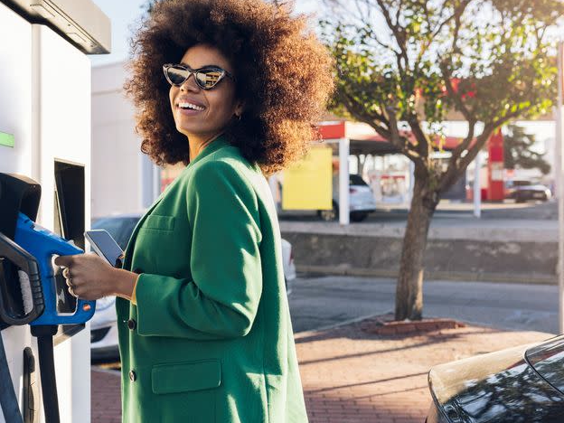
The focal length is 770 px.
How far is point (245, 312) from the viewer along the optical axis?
1764mm

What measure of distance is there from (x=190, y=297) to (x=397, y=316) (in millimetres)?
7296

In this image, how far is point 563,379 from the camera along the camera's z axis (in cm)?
225

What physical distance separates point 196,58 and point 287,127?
318mm

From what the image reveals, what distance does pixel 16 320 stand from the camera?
5.62 ft

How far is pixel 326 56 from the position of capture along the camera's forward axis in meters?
2.33

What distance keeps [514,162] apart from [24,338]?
54192mm

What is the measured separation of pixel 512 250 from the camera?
1500 centimetres

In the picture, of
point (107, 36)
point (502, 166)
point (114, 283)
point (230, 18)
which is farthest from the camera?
point (502, 166)

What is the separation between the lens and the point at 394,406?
17.4 ft

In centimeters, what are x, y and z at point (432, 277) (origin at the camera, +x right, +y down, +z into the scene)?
(284, 124, 1447)

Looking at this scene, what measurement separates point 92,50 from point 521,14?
6.43m

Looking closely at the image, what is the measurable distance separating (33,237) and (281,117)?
0.75m

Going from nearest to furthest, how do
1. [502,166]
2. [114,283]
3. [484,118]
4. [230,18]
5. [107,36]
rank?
[114,283]
[230,18]
[107,36]
[484,118]
[502,166]

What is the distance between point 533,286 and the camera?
42.1ft

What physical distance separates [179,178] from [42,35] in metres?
0.68

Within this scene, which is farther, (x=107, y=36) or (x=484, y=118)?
(x=484, y=118)

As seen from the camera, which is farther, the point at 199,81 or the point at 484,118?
the point at 484,118

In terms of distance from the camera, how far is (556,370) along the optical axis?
2.35m

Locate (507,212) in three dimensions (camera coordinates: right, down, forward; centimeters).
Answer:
(717, 4, 2440)

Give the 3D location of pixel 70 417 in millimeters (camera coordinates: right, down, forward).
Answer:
(-711, 690, 2568)

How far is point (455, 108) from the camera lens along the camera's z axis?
8.32 meters
